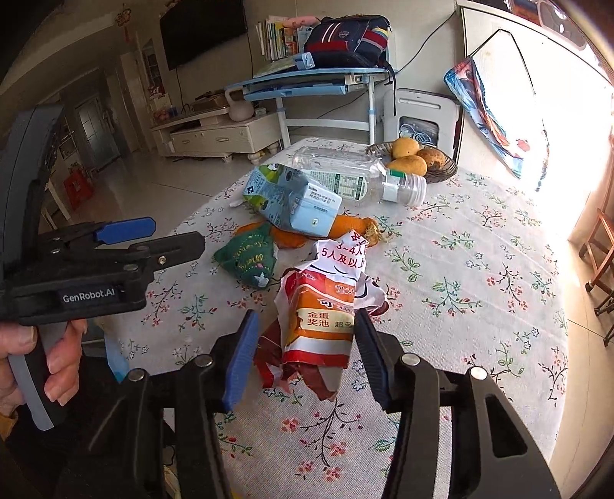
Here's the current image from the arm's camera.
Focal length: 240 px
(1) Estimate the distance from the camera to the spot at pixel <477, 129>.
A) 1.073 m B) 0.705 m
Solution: B
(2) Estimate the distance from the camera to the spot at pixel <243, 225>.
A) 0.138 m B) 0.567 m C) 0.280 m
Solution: C
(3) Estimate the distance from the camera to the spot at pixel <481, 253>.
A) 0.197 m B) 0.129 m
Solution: A
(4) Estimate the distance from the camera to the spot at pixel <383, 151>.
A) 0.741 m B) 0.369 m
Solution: B
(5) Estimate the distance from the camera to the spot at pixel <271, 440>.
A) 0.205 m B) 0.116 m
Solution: B
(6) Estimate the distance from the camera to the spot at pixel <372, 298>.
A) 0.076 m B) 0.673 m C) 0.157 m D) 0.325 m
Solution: C
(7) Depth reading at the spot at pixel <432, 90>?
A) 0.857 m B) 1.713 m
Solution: A
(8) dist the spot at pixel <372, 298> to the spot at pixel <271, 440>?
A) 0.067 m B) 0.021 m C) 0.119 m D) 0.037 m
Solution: C
